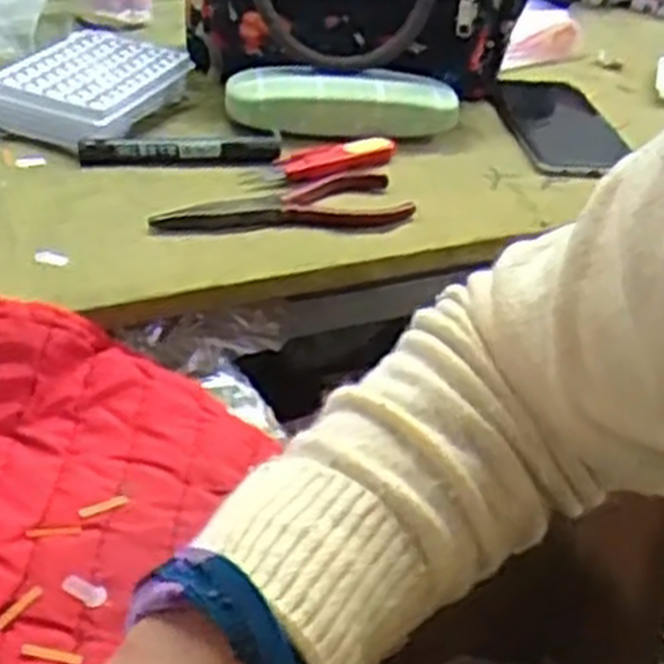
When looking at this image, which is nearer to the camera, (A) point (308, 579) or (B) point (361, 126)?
(A) point (308, 579)

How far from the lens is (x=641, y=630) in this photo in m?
1.131

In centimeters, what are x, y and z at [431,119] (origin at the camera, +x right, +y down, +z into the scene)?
(7.0, -14.9, 71.6)

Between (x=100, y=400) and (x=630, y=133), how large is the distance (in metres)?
0.509

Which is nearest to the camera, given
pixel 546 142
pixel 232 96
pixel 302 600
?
pixel 302 600

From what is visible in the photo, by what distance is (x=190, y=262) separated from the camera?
1.806 ft

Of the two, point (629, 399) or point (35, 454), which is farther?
point (35, 454)

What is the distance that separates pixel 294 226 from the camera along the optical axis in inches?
23.31

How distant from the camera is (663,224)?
320mm

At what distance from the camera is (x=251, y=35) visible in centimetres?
74.1

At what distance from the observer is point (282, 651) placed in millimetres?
298

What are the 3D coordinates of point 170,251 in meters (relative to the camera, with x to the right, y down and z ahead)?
(-0.090, -0.045, 0.561)

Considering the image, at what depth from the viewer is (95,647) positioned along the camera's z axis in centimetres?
38.1

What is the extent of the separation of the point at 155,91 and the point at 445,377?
1.290ft

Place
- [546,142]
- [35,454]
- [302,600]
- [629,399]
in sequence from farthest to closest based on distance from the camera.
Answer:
[546,142], [35,454], [629,399], [302,600]

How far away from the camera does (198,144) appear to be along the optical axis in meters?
0.669

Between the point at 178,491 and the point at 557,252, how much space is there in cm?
19.4

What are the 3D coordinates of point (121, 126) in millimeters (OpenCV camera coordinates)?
(-137, -134, 658)

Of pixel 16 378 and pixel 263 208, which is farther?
pixel 263 208

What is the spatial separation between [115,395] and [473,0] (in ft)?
1.373

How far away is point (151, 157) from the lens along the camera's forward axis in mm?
649

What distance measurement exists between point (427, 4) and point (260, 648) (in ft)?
1.762

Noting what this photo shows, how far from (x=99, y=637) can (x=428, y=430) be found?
0.481 ft
